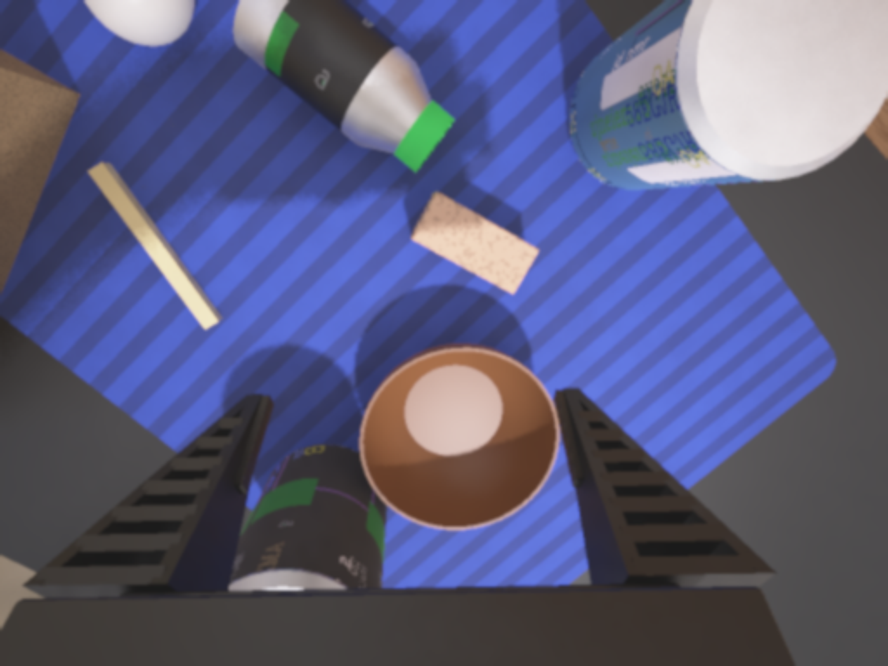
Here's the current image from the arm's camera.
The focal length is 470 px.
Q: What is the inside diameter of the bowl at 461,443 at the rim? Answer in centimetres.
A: 10.1cm
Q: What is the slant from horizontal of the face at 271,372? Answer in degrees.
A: 0°
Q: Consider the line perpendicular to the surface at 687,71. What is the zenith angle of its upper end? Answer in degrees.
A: 44°
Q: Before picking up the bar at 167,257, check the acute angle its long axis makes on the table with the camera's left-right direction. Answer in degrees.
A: 61°
